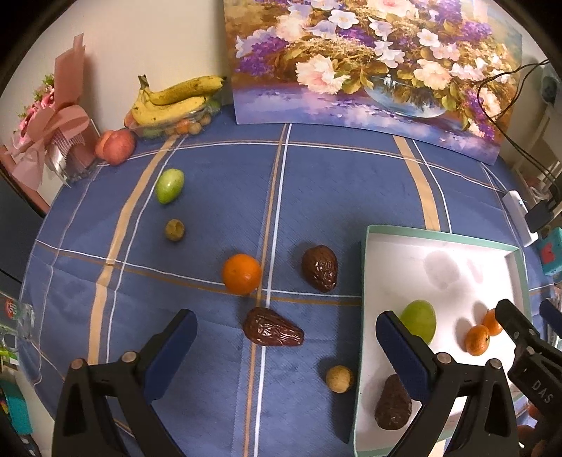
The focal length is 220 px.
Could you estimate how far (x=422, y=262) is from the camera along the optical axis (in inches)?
8.29

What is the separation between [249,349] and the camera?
18.4 cm

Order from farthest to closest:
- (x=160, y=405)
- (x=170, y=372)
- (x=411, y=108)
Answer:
(x=411, y=108), (x=160, y=405), (x=170, y=372)

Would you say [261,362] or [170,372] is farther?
[261,362]

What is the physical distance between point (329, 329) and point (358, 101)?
344mm

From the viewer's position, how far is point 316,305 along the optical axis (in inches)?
7.92

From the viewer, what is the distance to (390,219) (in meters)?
0.236

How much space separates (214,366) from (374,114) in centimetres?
42.7

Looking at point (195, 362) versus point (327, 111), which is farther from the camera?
point (327, 111)

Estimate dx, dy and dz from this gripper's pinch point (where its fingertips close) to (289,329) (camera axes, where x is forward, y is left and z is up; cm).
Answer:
(4.3, -0.5, -3.6)

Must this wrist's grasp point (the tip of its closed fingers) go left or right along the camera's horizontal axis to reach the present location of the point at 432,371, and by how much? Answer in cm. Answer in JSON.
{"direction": "right", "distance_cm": 5.5}

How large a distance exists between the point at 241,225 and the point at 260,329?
0.399ft

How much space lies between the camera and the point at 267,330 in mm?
170

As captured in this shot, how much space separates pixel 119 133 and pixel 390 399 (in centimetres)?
58.2

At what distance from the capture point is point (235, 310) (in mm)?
201

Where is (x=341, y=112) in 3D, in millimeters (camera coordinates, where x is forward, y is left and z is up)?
(306, -98, 228)

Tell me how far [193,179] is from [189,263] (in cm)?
13.0

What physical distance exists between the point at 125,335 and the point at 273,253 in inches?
8.01

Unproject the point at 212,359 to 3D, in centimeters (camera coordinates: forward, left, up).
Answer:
(17.9, 6.9, -10.9)

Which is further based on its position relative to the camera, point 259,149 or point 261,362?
point 259,149

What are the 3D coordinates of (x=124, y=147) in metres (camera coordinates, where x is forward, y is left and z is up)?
(0.307, 0.317, 0.197)

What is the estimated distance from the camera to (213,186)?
0.891ft

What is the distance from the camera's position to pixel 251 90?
11.40 inches

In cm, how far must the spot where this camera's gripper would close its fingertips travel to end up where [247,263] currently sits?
7.4

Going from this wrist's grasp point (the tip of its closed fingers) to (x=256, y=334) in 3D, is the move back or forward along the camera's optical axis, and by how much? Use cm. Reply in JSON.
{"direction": "forward", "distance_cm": 3.9}

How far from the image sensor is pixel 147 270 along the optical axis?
0.222 m

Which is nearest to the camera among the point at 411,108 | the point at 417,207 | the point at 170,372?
the point at 170,372
